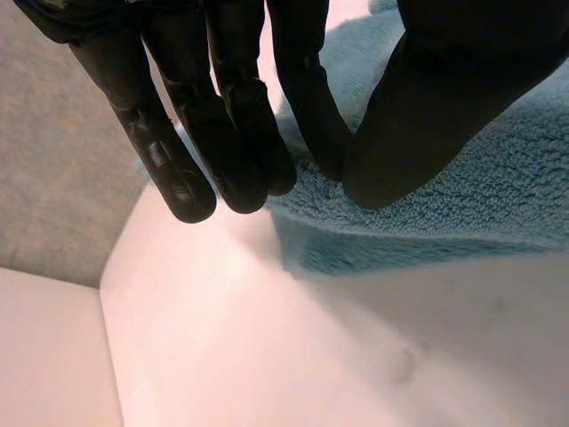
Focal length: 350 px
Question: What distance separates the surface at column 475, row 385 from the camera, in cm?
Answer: 15.0 centimetres

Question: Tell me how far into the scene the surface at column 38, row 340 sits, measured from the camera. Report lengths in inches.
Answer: 17.5 inches

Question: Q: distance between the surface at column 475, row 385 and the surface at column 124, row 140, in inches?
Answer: 23.9 inches

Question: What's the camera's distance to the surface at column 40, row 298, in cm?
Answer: 52.6 centimetres

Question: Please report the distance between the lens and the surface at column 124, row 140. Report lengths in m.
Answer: 0.596 metres

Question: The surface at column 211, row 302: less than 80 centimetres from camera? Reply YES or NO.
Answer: YES

